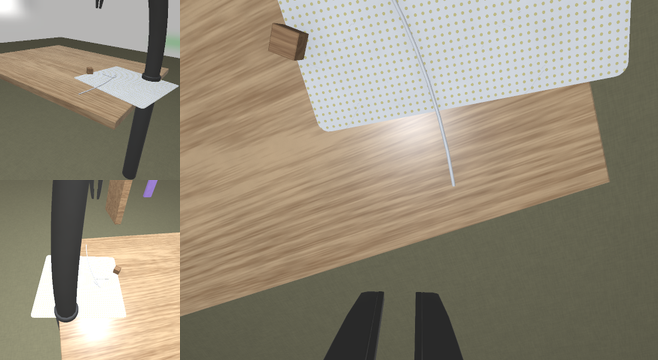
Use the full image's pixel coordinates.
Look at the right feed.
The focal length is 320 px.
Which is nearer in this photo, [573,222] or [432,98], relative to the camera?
[432,98]

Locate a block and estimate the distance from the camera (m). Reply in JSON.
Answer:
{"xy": [287, 42], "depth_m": 0.333}

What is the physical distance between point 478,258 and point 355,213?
3.018 ft

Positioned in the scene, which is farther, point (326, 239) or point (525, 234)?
point (525, 234)

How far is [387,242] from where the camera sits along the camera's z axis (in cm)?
45.7

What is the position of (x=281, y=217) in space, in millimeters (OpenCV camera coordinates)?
(-194, 53, 451)

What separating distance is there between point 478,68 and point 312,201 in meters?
0.274

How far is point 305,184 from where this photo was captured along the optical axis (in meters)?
0.429

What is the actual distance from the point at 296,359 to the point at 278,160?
4.900 ft

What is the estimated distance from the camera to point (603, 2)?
0.327 meters

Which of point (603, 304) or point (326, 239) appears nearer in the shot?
point (326, 239)

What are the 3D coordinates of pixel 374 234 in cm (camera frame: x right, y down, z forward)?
(-6.2, 7.7, 45.3)

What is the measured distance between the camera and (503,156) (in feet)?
1.305

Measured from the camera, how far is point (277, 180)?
428mm

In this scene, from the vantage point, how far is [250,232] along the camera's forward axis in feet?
1.522

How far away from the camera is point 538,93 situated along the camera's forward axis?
1.203ft

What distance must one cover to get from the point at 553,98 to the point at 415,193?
0.202 metres

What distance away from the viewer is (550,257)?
1.238 meters
